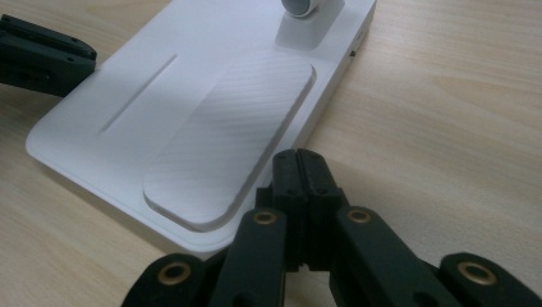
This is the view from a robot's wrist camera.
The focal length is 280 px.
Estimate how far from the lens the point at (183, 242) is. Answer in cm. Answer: Somewhere near 9.6 centimetres.
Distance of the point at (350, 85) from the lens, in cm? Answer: About 14.7 centimetres from the camera.
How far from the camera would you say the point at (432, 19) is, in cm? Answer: Its depth is about 16.6 centimetres.
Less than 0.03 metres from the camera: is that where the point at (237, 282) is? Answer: no
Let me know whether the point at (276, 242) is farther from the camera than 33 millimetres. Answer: yes
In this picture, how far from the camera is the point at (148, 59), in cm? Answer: Around 15.0 centimetres.
